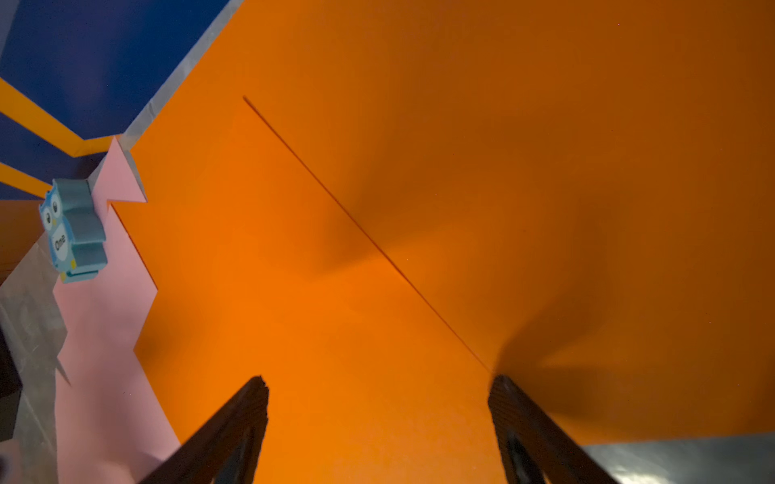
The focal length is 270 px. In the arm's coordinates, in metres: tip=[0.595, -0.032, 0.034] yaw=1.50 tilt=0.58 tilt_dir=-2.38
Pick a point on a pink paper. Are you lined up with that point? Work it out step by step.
Pink paper: pixel (117, 437)
Going straight down, the gripper lands at: (404, 358)
Offset right in the picture ≈ -0.284 m
Offset up in the picture ≈ -0.141 m
Picture right, in the arm's axes = (cos(yaw), sin(yaw)) = (cos(1.50), sin(1.50)) = (0.071, 0.997)
Picture up, in the arm's axes = (-sin(yaw), cos(yaw)) = (-0.997, 0.071)
Move = offset right × picture right + offset up × picture up = -0.284 × (0.071, 0.997) + (-0.141) × (-0.997, 0.071) = (0.120, -0.293) m
New position = tip + move = (0.595, -0.032) + (0.120, -0.293) = (0.715, -0.325) m
Distance to move = √(0.120² + (-0.293)²) = 0.317 m
Lined up (within 0.02 m)? 0.317 ≥ 0.02, so no
